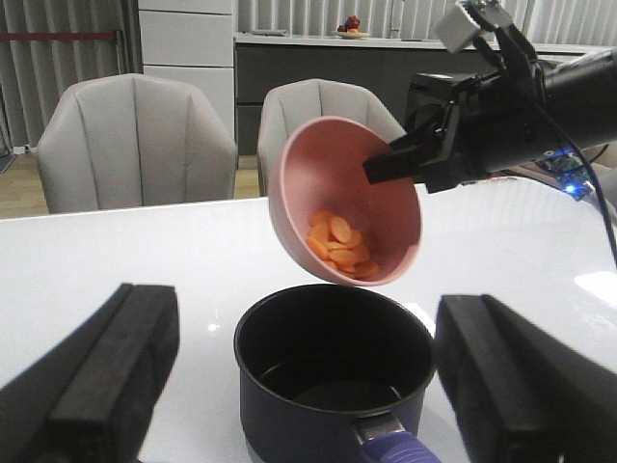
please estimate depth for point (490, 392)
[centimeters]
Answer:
approximately 7.8 centimeters
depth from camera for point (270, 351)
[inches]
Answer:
approximately 18.3 inches
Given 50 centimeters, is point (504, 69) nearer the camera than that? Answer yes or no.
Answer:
yes
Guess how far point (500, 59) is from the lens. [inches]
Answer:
approximately 12.5 inches
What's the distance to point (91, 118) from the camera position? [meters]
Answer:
approximately 1.192 meters
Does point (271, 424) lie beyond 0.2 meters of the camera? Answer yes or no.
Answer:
yes
